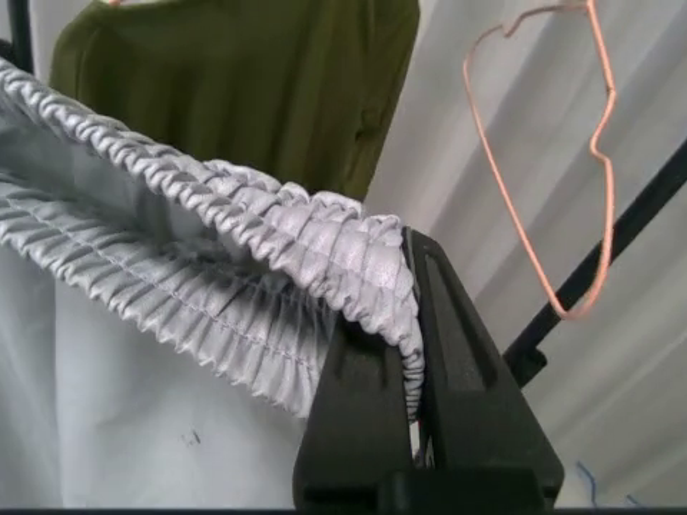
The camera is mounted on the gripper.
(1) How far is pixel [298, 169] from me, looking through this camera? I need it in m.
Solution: 0.535m, roughly.
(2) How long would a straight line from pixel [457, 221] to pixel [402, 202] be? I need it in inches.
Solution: About 5.4in apart.
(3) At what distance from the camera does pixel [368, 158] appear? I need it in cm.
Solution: 57.7cm from the camera.
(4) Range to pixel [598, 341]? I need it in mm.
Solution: Close to 1099mm.
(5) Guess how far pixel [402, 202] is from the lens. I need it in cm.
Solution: 111.3cm from the camera.
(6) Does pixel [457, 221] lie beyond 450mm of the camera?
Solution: Yes.
